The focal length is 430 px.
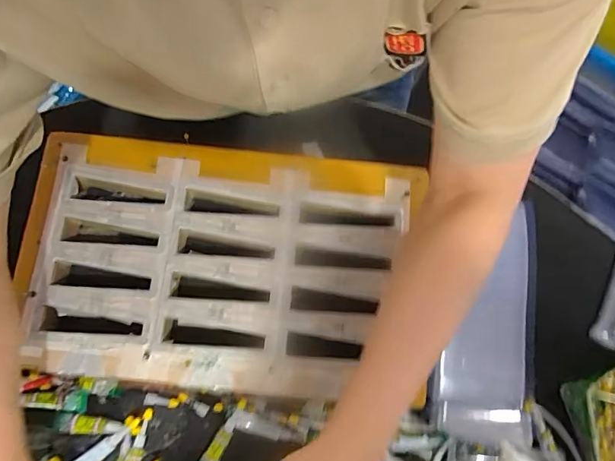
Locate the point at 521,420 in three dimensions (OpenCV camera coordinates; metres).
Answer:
(0.191, 0.171, 0.393)

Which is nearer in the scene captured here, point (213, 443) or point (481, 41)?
point (481, 41)

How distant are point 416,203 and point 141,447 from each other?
34.0 cm

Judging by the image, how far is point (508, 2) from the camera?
217mm

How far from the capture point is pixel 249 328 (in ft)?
1.263

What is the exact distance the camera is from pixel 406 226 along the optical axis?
414 mm

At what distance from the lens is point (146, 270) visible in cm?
39.0

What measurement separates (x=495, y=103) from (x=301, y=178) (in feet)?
0.679

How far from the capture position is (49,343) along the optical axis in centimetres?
36.6

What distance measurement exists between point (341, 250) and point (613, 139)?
1.729 feet

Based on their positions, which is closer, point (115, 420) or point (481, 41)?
point (481, 41)

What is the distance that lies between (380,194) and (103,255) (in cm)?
27.1

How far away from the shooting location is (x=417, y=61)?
288 millimetres

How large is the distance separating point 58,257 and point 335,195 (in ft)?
0.884

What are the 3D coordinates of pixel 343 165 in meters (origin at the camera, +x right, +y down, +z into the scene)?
(0.036, -0.065, 0.427)

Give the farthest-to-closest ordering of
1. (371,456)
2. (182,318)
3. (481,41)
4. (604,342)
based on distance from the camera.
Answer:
(604,342), (182,318), (371,456), (481,41)

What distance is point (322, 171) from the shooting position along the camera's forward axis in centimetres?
42.3

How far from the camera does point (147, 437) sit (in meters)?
0.388

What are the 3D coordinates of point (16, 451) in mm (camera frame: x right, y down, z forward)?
(-209, 159, 298)

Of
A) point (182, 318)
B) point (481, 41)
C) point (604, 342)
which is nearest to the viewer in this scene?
point (481, 41)

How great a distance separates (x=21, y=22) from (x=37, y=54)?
0.021m

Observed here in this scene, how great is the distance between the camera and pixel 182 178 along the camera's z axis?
1.348 feet

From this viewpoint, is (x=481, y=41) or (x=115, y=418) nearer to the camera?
(x=481, y=41)
